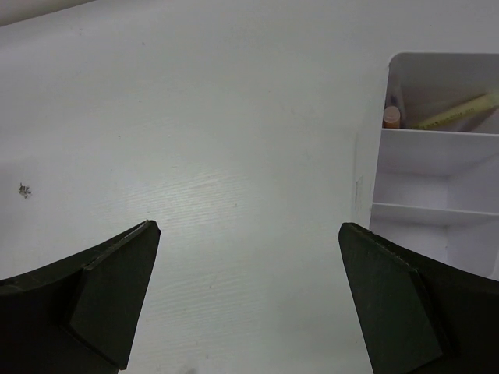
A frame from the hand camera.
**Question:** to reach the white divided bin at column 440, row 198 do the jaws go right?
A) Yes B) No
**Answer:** A)

